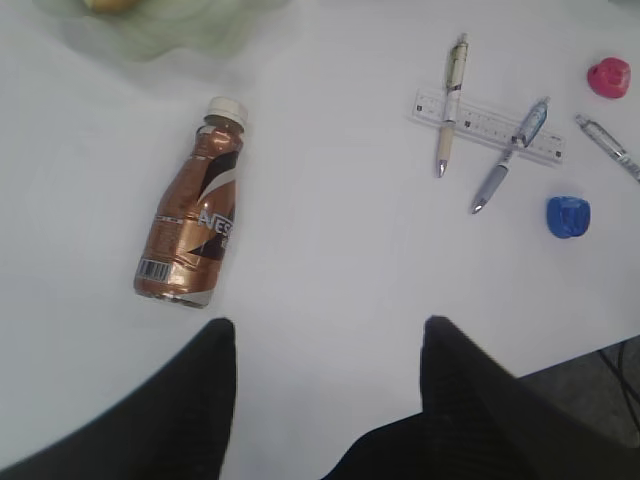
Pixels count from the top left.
(1) Tell which is farther away: the coffee at (197, 217) or the blue sharpener at (568, 215).
Solution: The more distant is the blue sharpener.
(2) Tell which is farther away: the grey pen at (606, 147) or pixel (129, 117).
Solution: The more distant is the grey pen at (606, 147).
(3) Please give distance of the pink sharpener at (608, 76) from the grey pen at (606, 147).
Solution: I get 7.1cm.
(4) Give me the direct distance from the cream pen at (450, 105) to the blue sharpener at (568, 215).
Solution: Looks like 15.2cm.
(5) What's the z-distance of the blue pen at (508, 152) from the camera?
Solution: Depth: 48.3cm.
